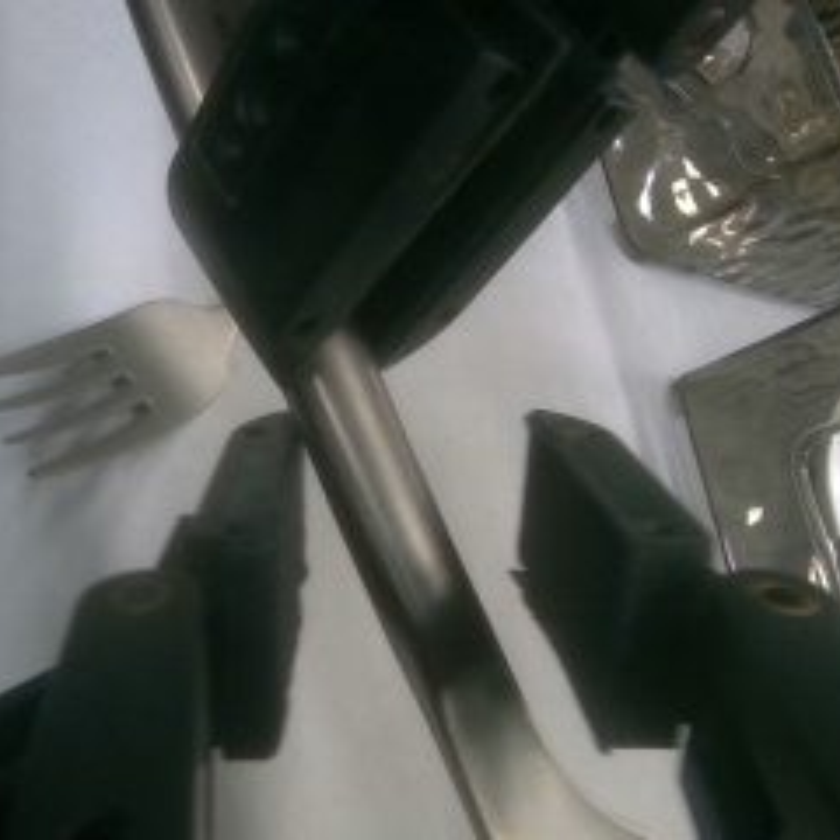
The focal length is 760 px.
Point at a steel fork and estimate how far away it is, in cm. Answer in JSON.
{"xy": [103, 372], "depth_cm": 13.8}
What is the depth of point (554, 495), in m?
0.09
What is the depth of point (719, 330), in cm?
28.1
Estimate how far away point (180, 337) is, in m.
0.15
